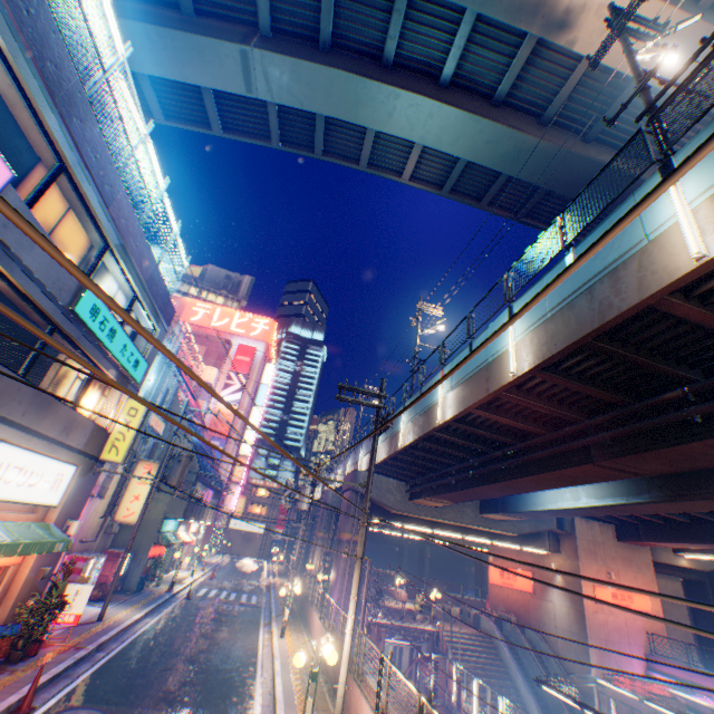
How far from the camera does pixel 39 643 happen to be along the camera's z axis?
1088 cm

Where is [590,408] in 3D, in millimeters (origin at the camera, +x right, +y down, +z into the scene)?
(7554, 1677, 11539)

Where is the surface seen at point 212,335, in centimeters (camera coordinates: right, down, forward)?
(-2003, -302, 4950)

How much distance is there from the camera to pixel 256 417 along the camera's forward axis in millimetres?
49875

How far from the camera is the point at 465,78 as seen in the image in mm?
17000

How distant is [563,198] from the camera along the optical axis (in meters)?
21.5

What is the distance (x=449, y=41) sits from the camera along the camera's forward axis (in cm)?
1590

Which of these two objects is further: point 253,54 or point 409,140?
point 409,140

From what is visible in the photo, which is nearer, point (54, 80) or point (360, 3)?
point (54, 80)

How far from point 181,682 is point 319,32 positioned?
84.9 feet

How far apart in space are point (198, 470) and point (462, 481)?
17530mm

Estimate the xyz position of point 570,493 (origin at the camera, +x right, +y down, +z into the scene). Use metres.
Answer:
(11.05, 7.07, 18.47)

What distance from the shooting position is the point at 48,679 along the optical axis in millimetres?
9656

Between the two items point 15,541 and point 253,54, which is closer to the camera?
point 15,541

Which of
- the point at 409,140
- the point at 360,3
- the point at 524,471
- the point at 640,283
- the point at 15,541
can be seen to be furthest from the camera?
the point at 409,140

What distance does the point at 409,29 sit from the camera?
1573 centimetres

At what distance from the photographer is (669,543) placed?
24.4 meters

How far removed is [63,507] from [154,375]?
8.93m

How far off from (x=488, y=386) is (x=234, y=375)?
141 ft

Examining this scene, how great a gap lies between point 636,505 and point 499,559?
23.2 m

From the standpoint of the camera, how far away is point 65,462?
1145 cm

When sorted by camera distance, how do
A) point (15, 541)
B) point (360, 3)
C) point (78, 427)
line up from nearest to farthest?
point (15, 541), point (78, 427), point (360, 3)

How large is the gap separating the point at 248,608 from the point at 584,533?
24.7 meters
